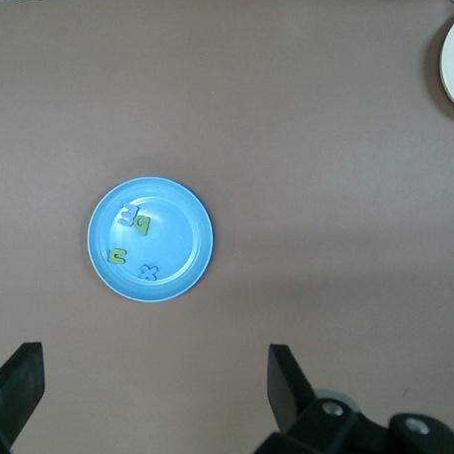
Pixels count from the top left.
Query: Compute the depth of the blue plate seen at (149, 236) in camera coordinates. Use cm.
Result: 62.9 cm.
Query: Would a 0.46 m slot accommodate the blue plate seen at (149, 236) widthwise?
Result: Yep.
